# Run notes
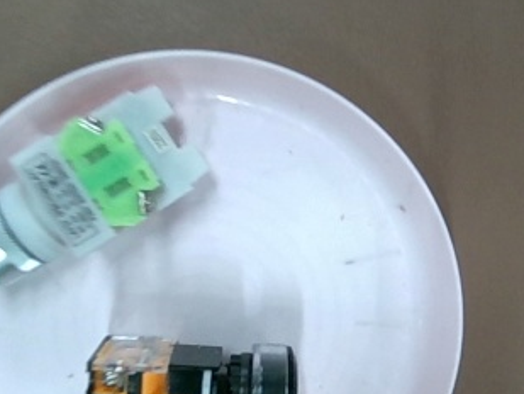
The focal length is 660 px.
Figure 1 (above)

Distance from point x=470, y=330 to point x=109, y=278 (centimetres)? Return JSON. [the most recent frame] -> {"estimate_cm": 13.5}
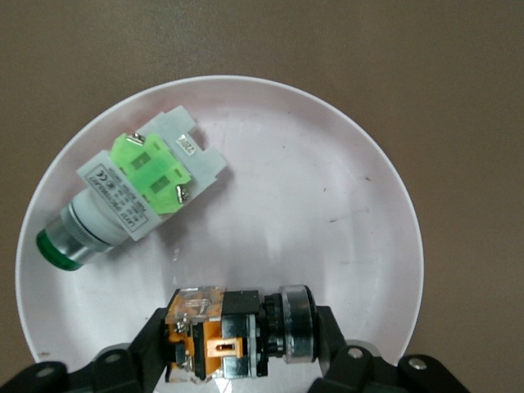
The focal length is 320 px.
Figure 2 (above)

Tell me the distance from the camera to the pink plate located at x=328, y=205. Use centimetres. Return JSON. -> {"estimate_cm": 16.2}
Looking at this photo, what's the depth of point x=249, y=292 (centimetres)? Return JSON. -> {"estimate_cm": 14.9}
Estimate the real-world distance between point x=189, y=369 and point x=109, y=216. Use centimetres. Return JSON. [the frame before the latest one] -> {"estimate_cm": 5.3}
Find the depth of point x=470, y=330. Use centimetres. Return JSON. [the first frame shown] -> {"estimate_cm": 24.3}
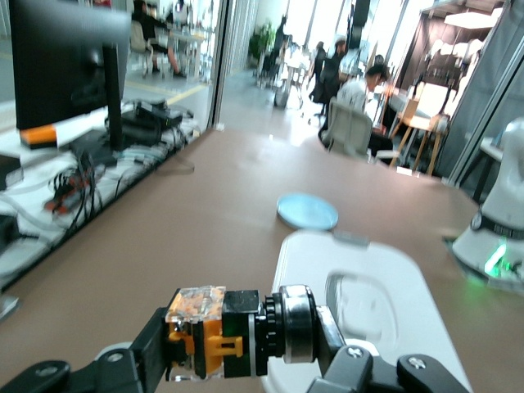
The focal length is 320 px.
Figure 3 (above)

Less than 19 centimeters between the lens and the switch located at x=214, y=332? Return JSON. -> {"estimate": true}
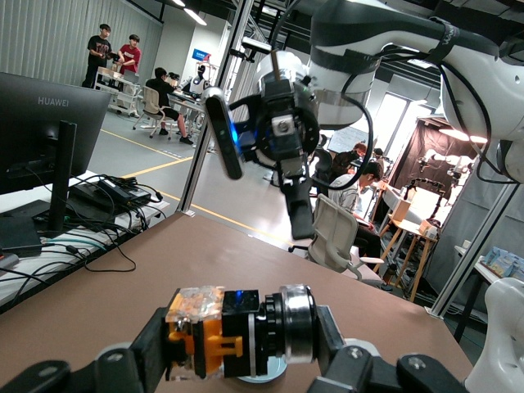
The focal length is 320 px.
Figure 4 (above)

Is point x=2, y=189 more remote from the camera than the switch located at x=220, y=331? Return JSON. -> {"estimate": true}
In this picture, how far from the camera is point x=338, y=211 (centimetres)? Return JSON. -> {"estimate_cm": 206.2}
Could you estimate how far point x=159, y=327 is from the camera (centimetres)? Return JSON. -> {"estimate_cm": 13.6}
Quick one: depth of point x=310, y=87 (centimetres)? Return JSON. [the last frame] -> {"estimate_cm": 43.2}
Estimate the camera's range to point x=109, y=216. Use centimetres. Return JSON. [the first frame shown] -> {"estimate_cm": 20.5}
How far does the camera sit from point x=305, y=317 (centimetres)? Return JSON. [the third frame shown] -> {"estimate_cm": 13.6}
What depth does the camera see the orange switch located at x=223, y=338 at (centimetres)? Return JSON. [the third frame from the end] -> {"estimate_cm": 12.8}
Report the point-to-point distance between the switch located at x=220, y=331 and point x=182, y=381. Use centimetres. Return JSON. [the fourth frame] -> {"estimate_cm": 60.0}
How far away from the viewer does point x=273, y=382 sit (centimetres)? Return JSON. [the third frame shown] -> {"estimate_cm": 33.1}
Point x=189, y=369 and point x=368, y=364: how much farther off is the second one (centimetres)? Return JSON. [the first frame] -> {"estimate_cm": 3.5}
